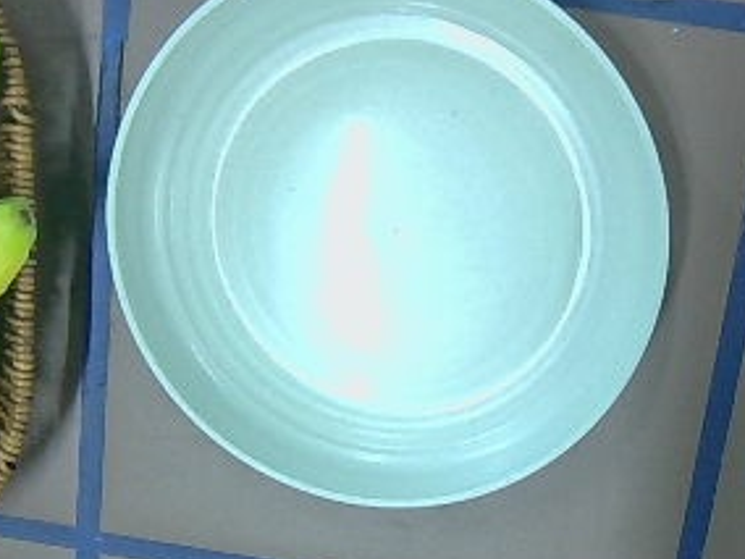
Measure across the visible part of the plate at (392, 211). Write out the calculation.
Actual size ≈ 19.5 cm
Opposite edges: (108, 224), (667, 224)
Apparent size = 667 - 108 = 559 px
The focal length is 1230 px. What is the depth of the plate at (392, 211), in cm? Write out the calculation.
Depth = focal length × actual size / apparent size = 1230 × 19.5 / 559 = 42.9 cm
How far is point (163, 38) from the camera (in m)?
0.439
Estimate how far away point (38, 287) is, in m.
0.468
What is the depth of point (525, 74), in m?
0.423
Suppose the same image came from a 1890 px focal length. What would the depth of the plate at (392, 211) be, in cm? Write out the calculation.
Depth = focal length × actual size / apparent size = 1890 × 19.5 / 559 = 65.9 cm
